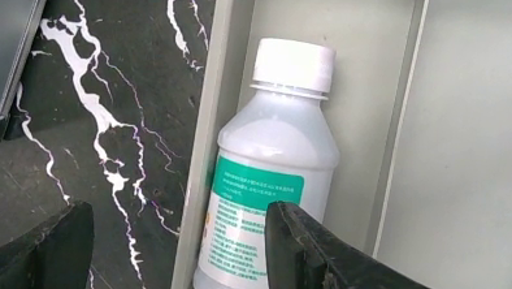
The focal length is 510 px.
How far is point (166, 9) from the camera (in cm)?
22.7
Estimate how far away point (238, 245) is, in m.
0.180
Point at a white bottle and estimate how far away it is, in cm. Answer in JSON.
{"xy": [278, 154], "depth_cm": 17.4}
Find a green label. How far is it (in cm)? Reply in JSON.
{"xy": [247, 186], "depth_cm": 17.8}
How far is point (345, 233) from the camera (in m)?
0.213
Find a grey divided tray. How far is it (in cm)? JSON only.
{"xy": [472, 110], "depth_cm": 19.5}
